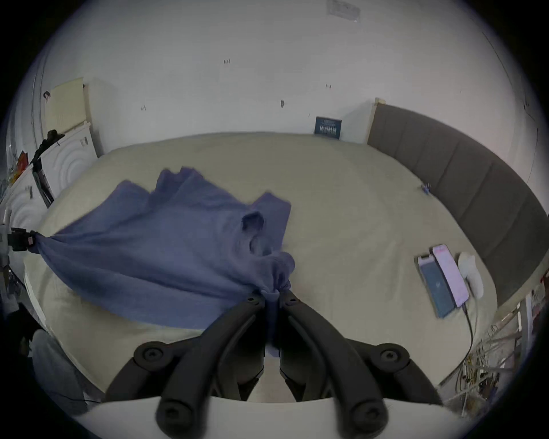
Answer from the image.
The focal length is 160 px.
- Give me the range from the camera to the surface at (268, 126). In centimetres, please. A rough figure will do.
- 92 centimetres.
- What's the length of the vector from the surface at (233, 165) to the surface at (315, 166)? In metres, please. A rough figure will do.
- 0.26 metres.
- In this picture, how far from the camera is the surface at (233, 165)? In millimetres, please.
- 475 millimetres.
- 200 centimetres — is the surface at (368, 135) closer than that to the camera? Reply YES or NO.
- YES.
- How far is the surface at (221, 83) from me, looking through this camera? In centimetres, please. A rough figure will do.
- 71 centimetres.
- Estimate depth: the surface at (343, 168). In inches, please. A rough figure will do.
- 20 inches.
